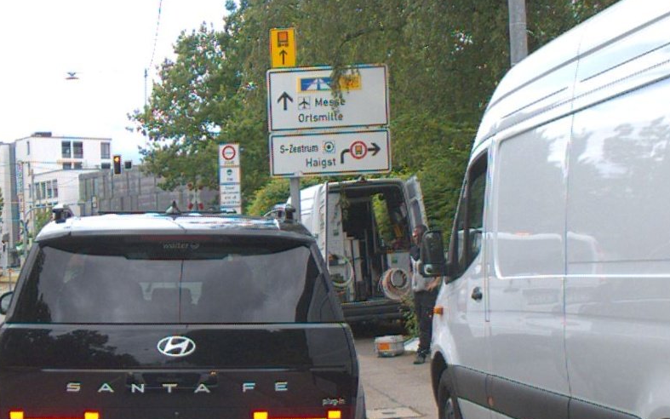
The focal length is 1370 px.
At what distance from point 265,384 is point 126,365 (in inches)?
23.9

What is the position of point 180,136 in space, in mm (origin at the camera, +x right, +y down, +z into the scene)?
(-7034, -3181, 62502)

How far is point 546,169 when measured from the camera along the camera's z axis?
24.7ft

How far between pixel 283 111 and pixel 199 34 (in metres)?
40.8

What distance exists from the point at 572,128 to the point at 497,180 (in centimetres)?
143

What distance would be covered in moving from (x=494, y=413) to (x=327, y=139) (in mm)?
14610

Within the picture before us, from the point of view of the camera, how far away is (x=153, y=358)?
18.2 ft

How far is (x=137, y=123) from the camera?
204 ft

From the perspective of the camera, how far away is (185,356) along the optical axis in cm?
590

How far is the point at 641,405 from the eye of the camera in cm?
615

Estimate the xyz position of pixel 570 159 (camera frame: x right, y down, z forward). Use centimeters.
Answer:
(117, -23, 709)

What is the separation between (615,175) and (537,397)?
173 cm

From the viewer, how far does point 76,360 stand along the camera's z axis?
19.4 ft

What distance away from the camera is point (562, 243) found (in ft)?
23.7

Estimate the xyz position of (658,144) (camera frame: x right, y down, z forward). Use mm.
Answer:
(1344, -257, 5963)

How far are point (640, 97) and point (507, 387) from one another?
2.63 m

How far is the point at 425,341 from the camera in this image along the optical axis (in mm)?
18506

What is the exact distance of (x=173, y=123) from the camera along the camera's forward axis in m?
63.4
